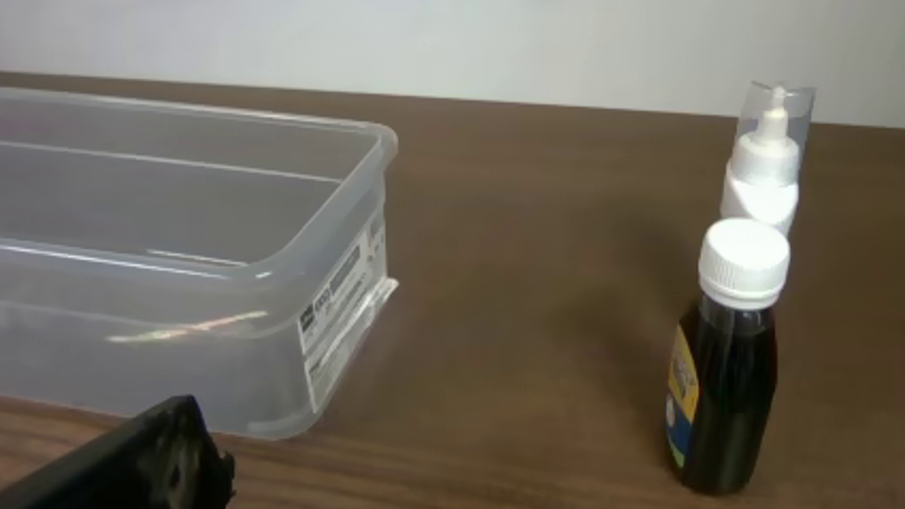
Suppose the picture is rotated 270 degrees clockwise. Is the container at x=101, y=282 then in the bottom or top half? bottom
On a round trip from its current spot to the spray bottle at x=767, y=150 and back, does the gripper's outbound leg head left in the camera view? no
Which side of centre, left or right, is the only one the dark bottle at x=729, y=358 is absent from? left
